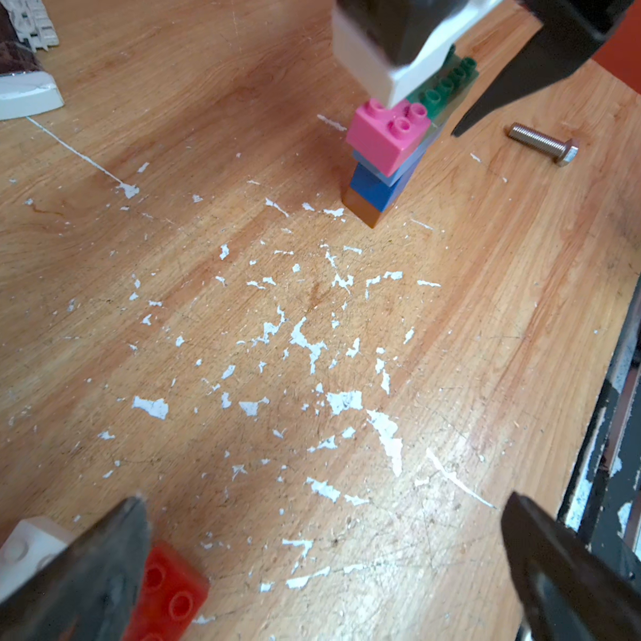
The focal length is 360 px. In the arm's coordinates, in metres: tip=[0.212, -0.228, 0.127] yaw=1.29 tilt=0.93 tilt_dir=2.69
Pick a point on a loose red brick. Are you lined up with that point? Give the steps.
Loose red brick: pixel (169, 593)
Going straight down, the gripper lands at: (276, 502)
Error right in the image ~ -0.047 m
Error up in the image ~ -0.032 m
Image right, in the arm's axes = (cos(yaw), sin(yaw)) = (cos(1.29), sin(1.29)) = (0.277, 0.961)
Image up, in the arm's axes = (-sin(yaw), cos(yaw)) = (-0.961, 0.277)
Move = error right * image right + error up * image up = -0.047 * (0.277, 0.961) + (-0.032) * (-0.961, 0.277) = (0.018, -0.054) m
Target = tip + move = (0.212, -0.228) + (0.018, -0.054) = (0.230, -0.282) m
Length of the move = sqrt(0.018**2 + (-0.054)**2) = 0.057 m
Lined up (within 0.02 m)? 0.057 >= 0.02, so no
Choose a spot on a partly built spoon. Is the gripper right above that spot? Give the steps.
Partly built spoon: pixel (382, 162)
Going straight down, the gripper lands at: (276, 502)
Error right in the image ~ 0.041 m
Error up in the image ~ 0.157 m
Image right, in the arm's axes = (cos(yaw), sin(yaw)) = (cos(1.29), sin(1.29)) = (0.277, 0.961)
Image up, in the arm's axes = (-sin(yaw), cos(yaw)) = (-0.961, 0.277)
Move = error right * image right + error up * image up = 0.041 * (0.277, 0.961) + 0.157 * (-0.961, 0.277) = (-0.140, 0.083) m
Target = tip + move = (0.212, -0.228) + (-0.140, 0.083) = (0.072, -0.145) m
Length of the move = sqrt((-0.140)**2 + 0.083**2) = 0.163 m
Lined up (within 0.02 m)? 0.163 >= 0.02, so no
